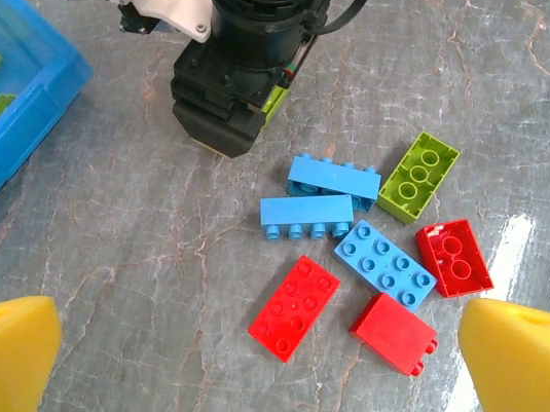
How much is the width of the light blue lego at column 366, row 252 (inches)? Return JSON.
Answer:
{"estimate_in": 1.2}
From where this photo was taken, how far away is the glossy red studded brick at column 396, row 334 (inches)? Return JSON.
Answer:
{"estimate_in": 9.7}
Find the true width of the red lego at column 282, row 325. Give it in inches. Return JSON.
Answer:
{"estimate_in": 1.2}
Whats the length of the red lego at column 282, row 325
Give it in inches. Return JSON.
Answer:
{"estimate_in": 2.5}
